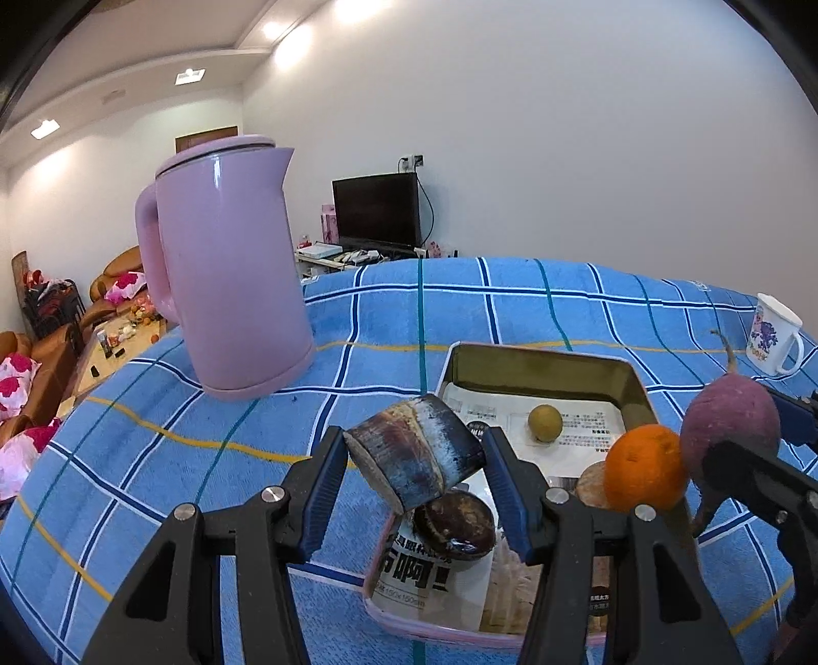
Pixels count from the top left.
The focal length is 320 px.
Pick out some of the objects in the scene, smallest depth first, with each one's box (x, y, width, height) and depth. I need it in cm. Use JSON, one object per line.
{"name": "orange fruit", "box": [604, 425, 85, 87], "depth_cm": 10.1}
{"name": "dark brown round object", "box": [413, 490, 82, 71], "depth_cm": 12.8}
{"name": "dark brown round object", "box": [576, 461, 33, 48], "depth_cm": 13.3}
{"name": "pink electric kettle", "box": [135, 135, 179, 265], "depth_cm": 19.8}
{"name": "small green fruit", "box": [528, 405, 35, 37], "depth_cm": 19.9}
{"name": "black television", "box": [333, 172, 89, 77], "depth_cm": 182.1}

